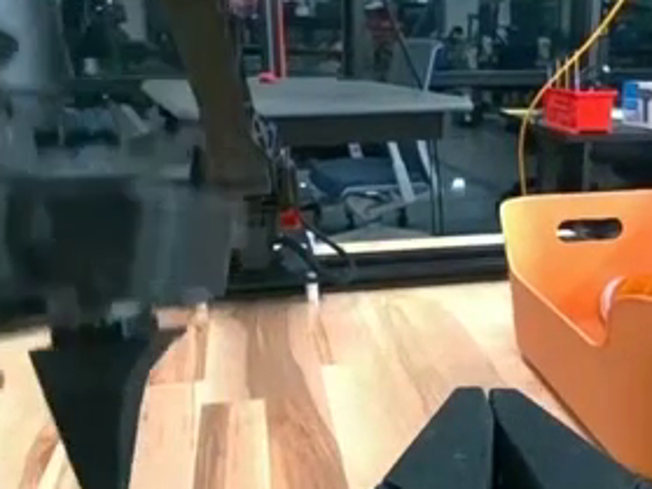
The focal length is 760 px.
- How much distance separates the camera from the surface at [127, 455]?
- The surface at [127, 455] has a depth from the camera of 31.9 centimeters.
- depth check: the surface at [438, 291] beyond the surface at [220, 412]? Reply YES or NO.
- YES
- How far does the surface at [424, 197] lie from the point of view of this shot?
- The image puts the surface at [424, 197] at a depth of 298.5 centimeters.
